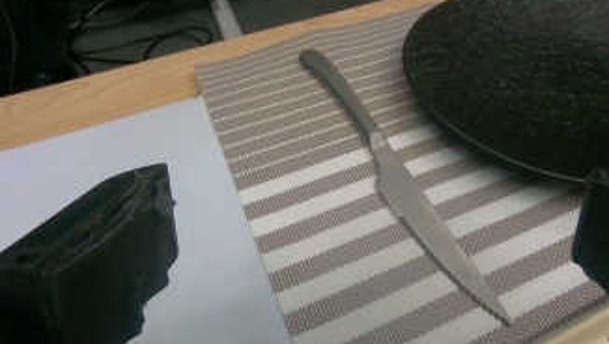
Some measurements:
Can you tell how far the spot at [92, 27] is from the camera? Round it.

around 1.66 meters

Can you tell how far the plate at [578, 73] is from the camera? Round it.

around 0.27 meters

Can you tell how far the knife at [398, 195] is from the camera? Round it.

around 0.22 meters

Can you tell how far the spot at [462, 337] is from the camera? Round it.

around 0.17 meters

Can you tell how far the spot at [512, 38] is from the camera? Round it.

around 0.29 meters

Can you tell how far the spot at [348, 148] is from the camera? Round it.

around 0.25 meters

